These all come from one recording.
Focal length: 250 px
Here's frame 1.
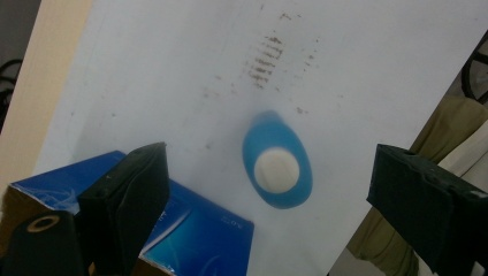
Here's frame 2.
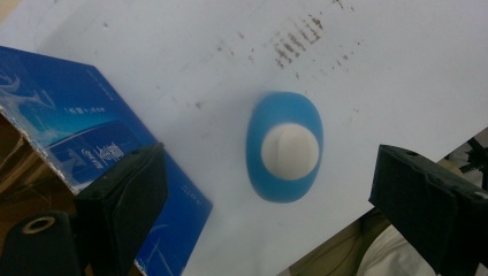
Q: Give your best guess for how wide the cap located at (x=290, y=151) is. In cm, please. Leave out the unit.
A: 3.2
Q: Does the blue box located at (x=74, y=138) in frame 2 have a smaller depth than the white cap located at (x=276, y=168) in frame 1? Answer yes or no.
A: No
